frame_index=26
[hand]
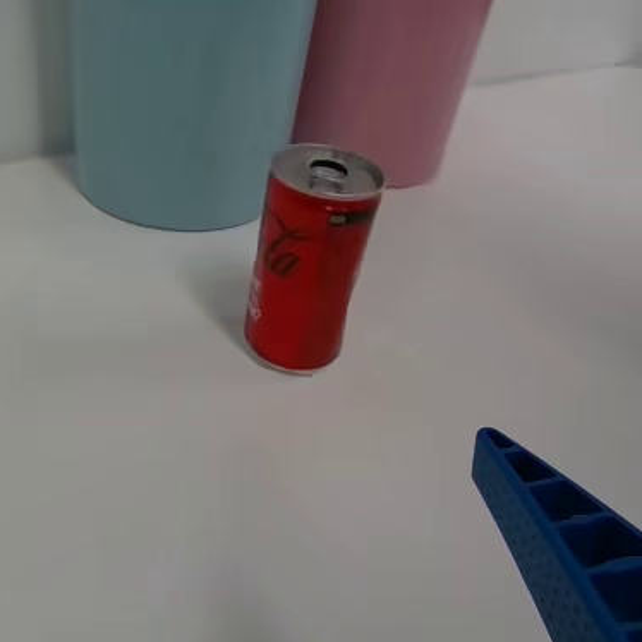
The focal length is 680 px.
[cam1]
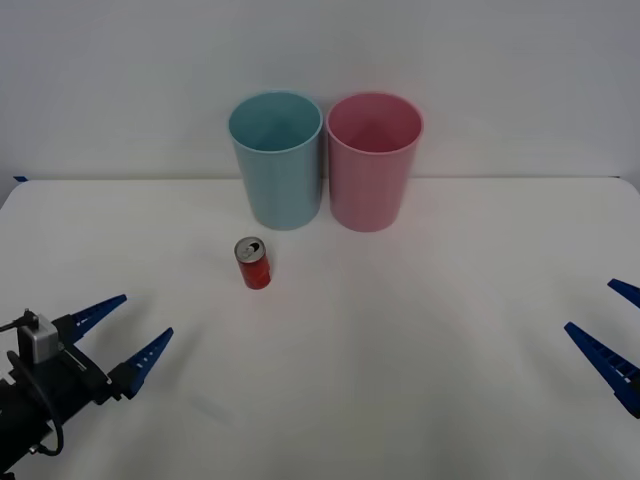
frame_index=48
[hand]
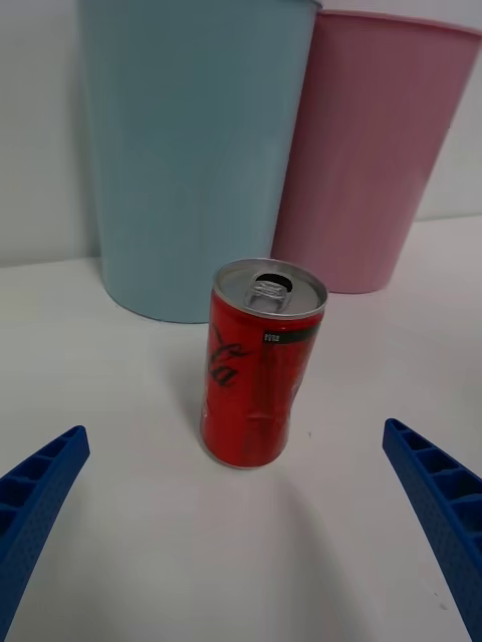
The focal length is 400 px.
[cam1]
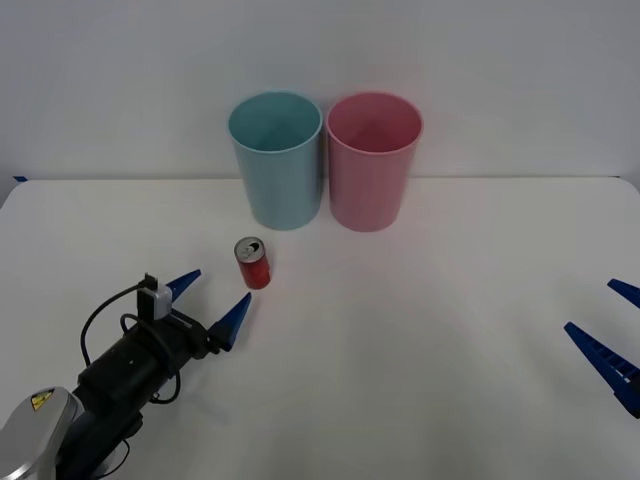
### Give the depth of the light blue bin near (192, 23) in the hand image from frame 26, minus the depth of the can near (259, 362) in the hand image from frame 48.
20.1 centimeters.

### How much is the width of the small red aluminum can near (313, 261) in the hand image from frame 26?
4.6 centimeters.

